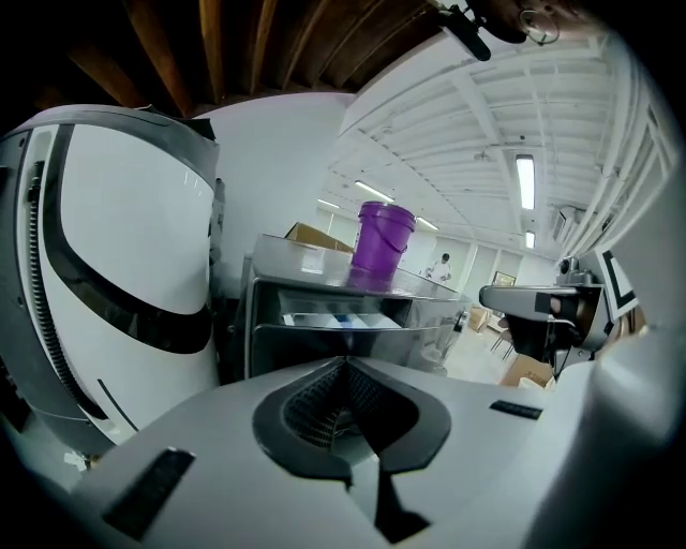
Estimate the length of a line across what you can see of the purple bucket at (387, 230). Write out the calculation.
True size ~ 12.9 cm
Edges: (361, 232), (406, 244)
Apparent size = sqrt((406 - 361)**2 + (244 - 232)**2) = 47 px
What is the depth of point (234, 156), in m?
0.997
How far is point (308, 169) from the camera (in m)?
1.379
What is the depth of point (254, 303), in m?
0.137
